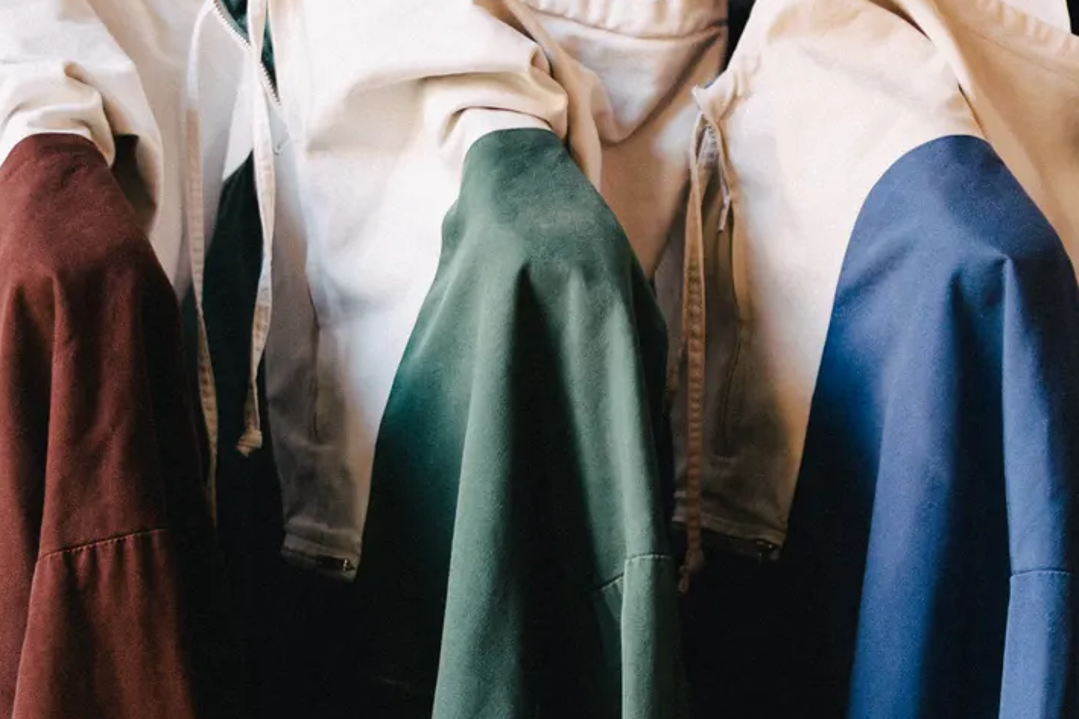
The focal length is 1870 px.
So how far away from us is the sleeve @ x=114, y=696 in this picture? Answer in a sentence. The camera is separated from the sleeve @ x=114, y=696 by 0.962m.
